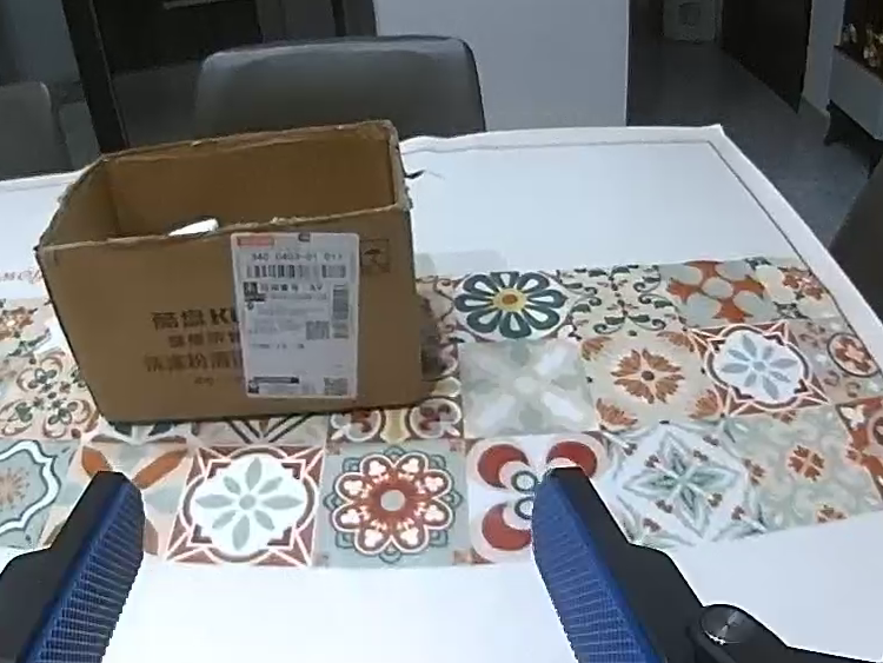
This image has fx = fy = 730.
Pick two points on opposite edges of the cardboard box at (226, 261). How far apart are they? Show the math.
Physical span ~ 20.4 cm
Edges: (214, 139), (242, 416)
Apparent span = sqrt((242 - 214)**2 + (416 - 139)**2) = 278 px
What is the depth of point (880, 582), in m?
0.303
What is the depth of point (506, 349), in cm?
52.0
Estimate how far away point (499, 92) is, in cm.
161.1
